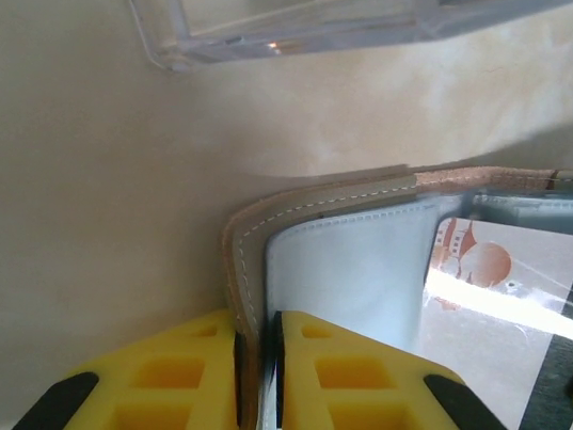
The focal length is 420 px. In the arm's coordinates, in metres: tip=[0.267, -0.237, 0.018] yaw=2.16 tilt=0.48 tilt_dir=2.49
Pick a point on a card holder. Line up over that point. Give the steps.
Card holder: pixel (339, 259)
Spot straight below the gripper: (261, 330)
Error right in the picture ≈ 0.023 m
Error up in the picture ≈ 0.011 m
Picture right, in the arm's axes = (cos(yaw), sin(yaw)) = (cos(2.16), sin(2.16)) = (-0.556, 0.831)
Picture up, in the arm's axes = (-sin(yaw), cos(yaw)) = (-0.831, -0.556)
Move = error right × picture right + error up × picture up = 0.023 × (-0.556, 0.831) + 0.011 × (-0.831, -0.556) = (-0.022, 0.013) m
Goal = tip + move = (0.267, -0.237) + (-0.022, 0.013) = (0.245, -0.224) m
Distance to move = √((-0.022)² + 0.013²) = 0.026 m
Already lined up (within 0.02 m)? 0.026 ≥ 0.02, so no
